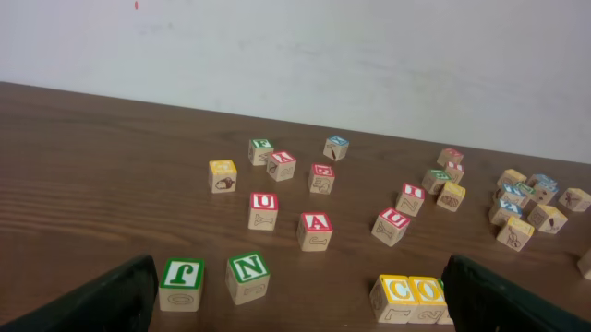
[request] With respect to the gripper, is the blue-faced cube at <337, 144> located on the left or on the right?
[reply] right
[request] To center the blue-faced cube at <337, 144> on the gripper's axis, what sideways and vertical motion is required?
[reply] 67 mm to the right, 117 mm down
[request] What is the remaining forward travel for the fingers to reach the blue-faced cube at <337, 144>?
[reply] 401 mm
